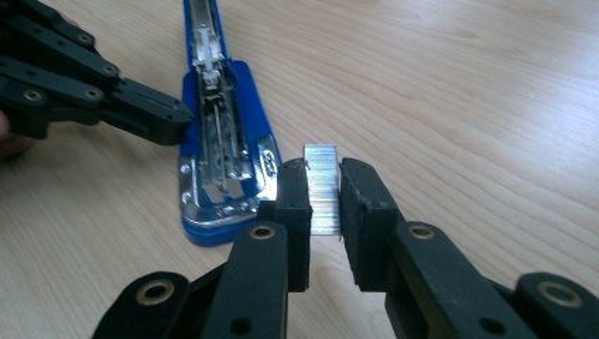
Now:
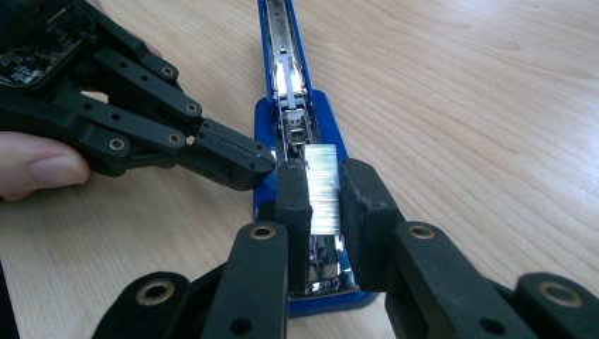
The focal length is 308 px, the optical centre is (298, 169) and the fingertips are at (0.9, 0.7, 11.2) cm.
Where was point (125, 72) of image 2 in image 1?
[39, 37]
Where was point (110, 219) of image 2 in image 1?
[46, 188]
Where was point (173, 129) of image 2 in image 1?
[90, 85]
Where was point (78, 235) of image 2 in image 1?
[13, 205]
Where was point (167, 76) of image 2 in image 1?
[84, 43]
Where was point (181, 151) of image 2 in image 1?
[100, 106]
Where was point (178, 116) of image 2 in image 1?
[97, 77]
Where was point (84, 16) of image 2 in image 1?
out of view
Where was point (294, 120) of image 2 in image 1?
[210, 79]
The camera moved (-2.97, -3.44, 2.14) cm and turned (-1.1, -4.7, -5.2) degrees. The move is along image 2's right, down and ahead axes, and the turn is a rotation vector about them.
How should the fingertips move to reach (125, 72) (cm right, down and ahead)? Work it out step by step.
Match in image 1: (39, 37)
Lens distortion: small
Without the rotation = (39, 37) rotated by (1.1, 4.7, 5.2) degrees = (90, 17)
Shift in y = 17 − 72 = -55 px
Pixels from centre = 17 − 169 = -152 px
Depth = (focal length × move down − pixels from centre × move ahead) ÷ shift = (308 × (-3.44) − (-152) × 2.14) ÷ (-55) = (-1059.52 − (-325.28)) ÷ (-55) = -734.24 ÷ (-55) = 13.3 cm
Right of the camera = (x − centre x) × depth ÷ focal length = (125 − 298) × 13.3 ÷ 308 = -7.5 cm
Down from the camera = (y − centre y) × depth ÷ focal length = (72 − 169) × 13.3 ÷ 308 = -4.2 cm
From the fingertips = (right, down, depth) − fingertips = (-7.5, -4.2, 13.3) − (0.9, 0.7, 11.2) = (-8.4, -4.9, 2.1) cm
If I closed now, would that point be between the fingertips? no
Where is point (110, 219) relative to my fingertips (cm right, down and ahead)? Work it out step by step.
Match in image 1: (46, 188)
Lens distortion: small
Without the rotation = (46, 188) rotated by (1.1, 4.7, 5.2) degrees = (85, 161)
Shift in y = 161 − 219 = -58 px
Pixels from centre = 161 − 169 = -8 px
Depth = (focal length × move down − pixels from centre × move ahead) ÷ shift = (308 × (-3.44) − (-8) × 2.14) ÷ (-58) = (-1059.52 − (-17.12)) ÷ (-58) = -1042.4 ÷ (-58) = 18.0 cm
Right of the camera = (x − centre x) × depth ÷ focal length = (110 − 298) × 18.0 ÷ 308 = -11.0 cm
Down from the camera = (y − centre y) × depth ÷ focal length = (219 − 169) × 18.0 ÷ 308 = 2.9 cm
From the fingertips = (right, down, depth) − fingertips = (-11.0, 2.9, 18.0) − (0.9, 0.7, 11.2) = (-11.9, 2.2, 6.8) cm
If I closed now, would that point be between the fingertips? no
